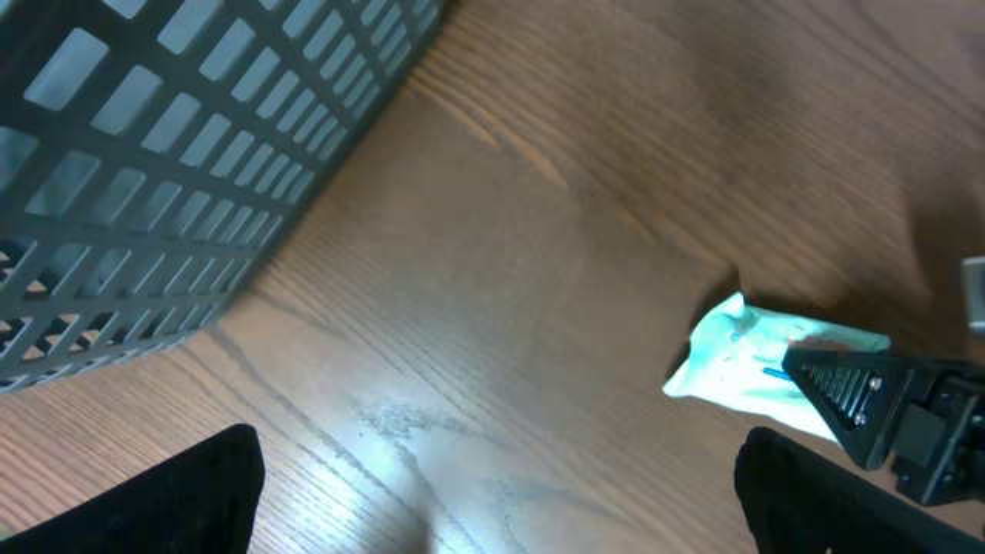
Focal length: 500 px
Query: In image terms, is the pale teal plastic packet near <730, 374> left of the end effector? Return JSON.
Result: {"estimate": false}
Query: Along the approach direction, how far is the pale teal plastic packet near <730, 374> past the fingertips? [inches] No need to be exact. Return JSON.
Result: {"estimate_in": 8}
